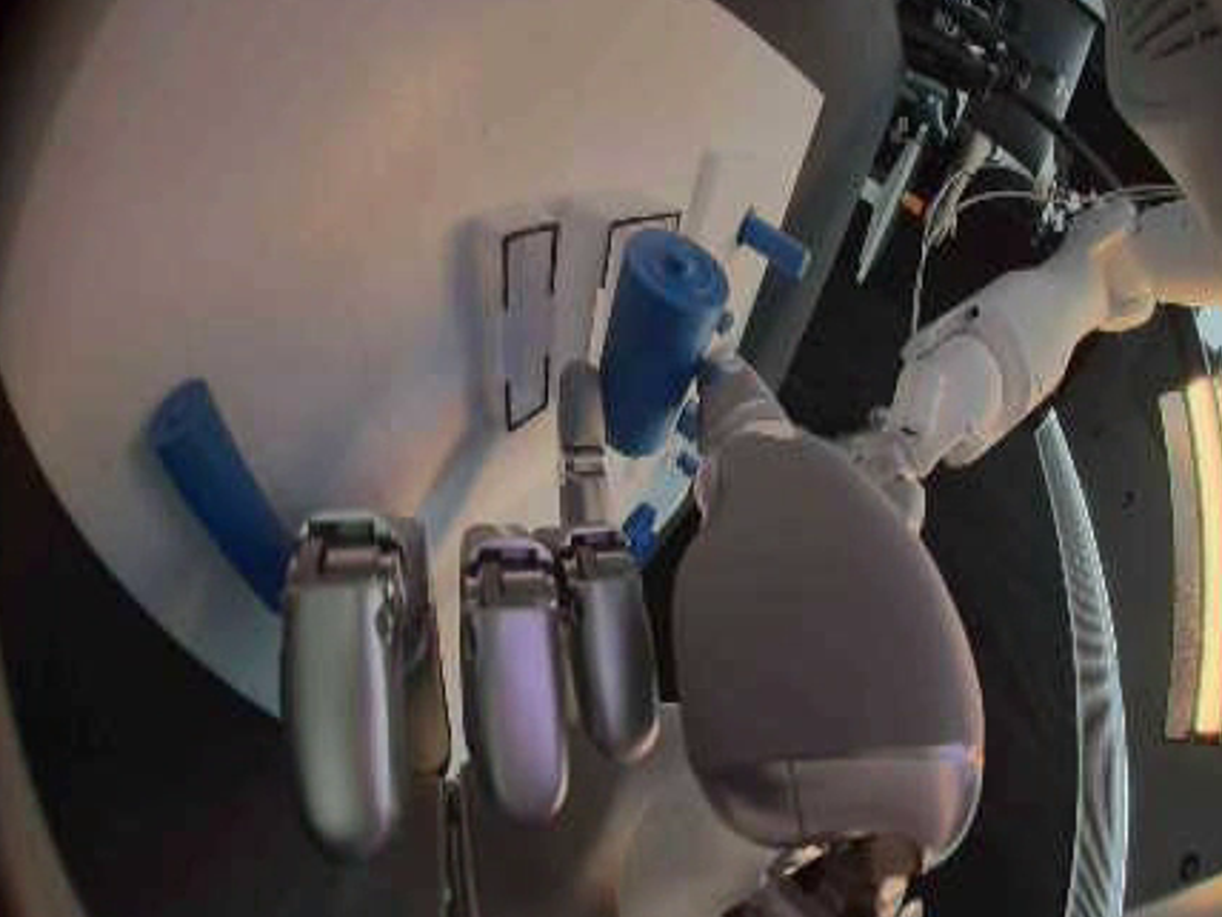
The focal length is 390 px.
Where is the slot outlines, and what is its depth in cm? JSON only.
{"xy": [526, 321], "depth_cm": 10.7}
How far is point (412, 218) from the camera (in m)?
0.073
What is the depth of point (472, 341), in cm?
10.7
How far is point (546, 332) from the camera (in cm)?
11.6
